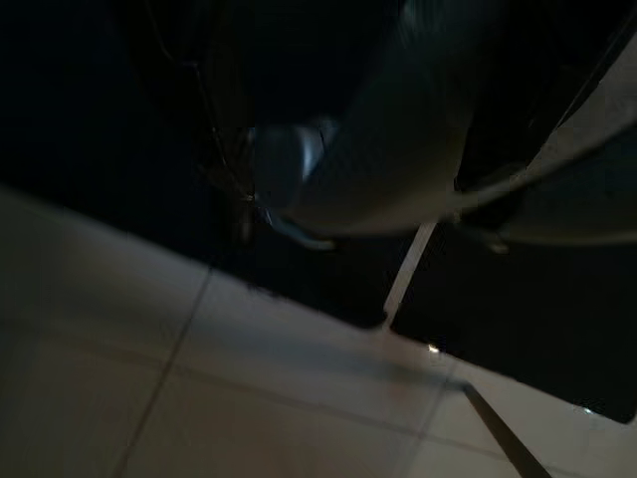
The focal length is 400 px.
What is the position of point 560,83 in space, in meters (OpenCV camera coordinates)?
(0.043, -0.029, 0.069)

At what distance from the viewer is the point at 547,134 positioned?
0.080 metres

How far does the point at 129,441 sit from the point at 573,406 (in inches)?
41.16

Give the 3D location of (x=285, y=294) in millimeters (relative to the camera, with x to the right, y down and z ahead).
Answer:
(-58, 83, 673)

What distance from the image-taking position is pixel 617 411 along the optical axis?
1.097 m

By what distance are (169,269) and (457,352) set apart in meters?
0.606

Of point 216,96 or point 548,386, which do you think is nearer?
point 216,96

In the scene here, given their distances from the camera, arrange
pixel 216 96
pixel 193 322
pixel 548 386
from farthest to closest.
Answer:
pixel 548 386 → pixel 193 322 → pixel 216 96

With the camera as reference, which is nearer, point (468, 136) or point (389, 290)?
point (468, 136)

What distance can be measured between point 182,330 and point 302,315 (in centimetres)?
19.9

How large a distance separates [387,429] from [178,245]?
571 millimetres

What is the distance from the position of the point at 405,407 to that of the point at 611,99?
2.761 ft

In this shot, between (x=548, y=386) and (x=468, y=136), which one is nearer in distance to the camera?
(x=468, y=136)

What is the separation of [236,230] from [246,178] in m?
0.530

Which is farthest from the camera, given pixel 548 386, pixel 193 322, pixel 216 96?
pixel 548 386

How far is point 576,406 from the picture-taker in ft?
3.345

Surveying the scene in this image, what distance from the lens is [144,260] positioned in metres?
0.585

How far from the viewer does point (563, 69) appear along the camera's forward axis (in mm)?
67

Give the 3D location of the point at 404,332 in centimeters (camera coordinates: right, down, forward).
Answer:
(16.8, 17.2, 78.1)

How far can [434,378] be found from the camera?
32.88 inches

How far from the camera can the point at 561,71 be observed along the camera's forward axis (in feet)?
0.223

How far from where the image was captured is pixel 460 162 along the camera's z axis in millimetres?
101

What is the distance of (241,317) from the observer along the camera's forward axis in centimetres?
65.6
